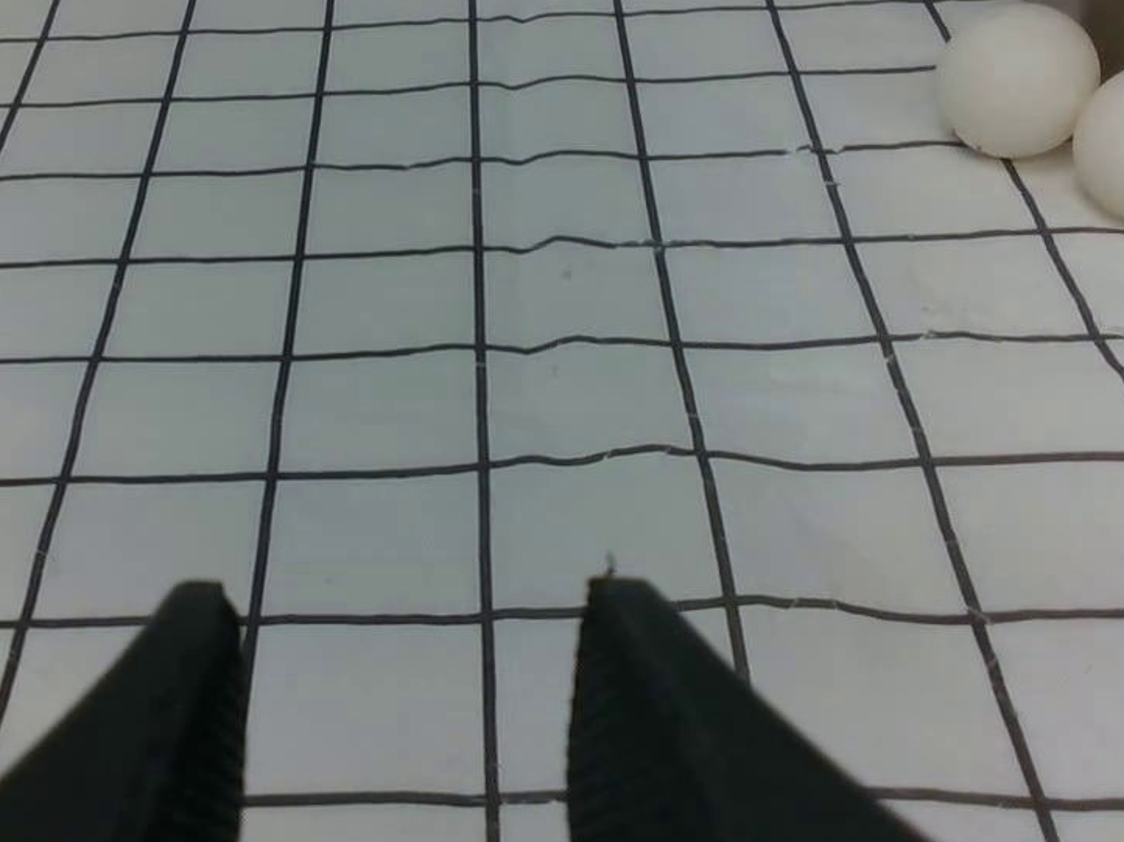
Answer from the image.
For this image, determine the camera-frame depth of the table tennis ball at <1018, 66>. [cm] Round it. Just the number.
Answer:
37
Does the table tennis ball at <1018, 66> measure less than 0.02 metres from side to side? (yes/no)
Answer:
no
